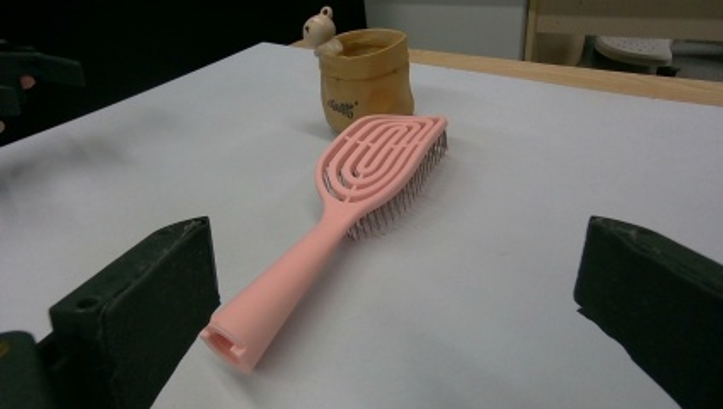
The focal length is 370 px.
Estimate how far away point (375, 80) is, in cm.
29.4
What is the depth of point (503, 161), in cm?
27.6
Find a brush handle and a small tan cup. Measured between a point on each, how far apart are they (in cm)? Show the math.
Brush handle: pixel (248, 321), depth ≈ 16.5 cm
Small tan cup: pixel (365, 74), depth ≈ 28.9 cm
Difference across the image ≈ 16.3 cm
Depth difference = 28.9 - 16.5 = 12.4 cm
Total distance = √(difference across the image² + depth difference²) = √(16.3² + 12.4²) = 20.5 cm
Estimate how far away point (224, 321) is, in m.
0.163
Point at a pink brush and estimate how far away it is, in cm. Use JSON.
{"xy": [377, 161], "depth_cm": 24.5}
